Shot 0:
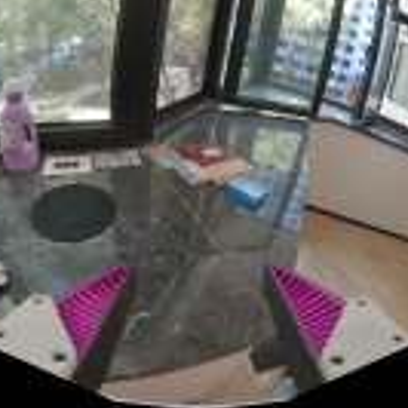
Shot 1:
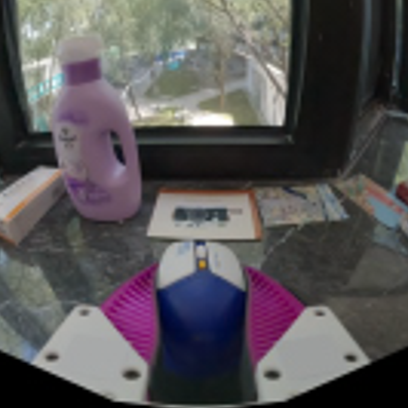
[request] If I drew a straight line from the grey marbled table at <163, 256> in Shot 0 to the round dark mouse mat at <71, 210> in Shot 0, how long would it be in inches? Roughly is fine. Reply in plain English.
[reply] It's about 10 inches.
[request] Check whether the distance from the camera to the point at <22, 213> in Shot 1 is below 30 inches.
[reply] yes
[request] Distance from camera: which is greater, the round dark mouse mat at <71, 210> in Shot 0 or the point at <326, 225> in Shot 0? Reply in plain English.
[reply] That's the point at <326, 225> in Shot 0.
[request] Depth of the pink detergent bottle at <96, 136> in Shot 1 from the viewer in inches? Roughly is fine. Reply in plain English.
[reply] 13 inches.
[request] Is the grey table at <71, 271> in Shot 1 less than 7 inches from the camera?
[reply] no
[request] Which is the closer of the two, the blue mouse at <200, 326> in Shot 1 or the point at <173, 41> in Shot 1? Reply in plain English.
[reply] the blue mouse at <200, 326> in Shot 1
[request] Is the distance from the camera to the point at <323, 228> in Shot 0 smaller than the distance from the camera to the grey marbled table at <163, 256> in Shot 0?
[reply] no
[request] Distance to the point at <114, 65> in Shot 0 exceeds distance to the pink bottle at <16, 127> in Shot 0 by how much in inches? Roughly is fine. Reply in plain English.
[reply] The point at <114, 65> in Shot 0 is farther by 5 inches.
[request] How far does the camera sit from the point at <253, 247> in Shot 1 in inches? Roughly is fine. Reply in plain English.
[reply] Depth: 14 inches.
